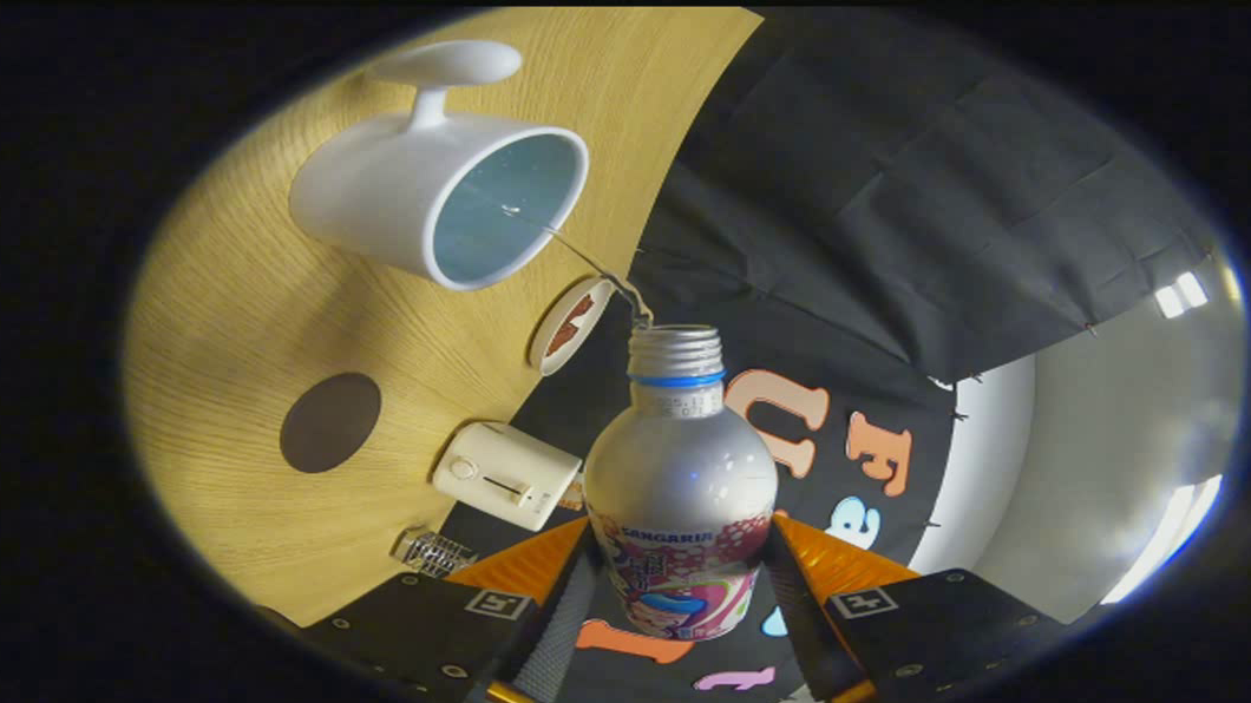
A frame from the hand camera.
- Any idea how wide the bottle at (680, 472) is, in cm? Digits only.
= 6.0
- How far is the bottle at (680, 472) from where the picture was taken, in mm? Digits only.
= 103
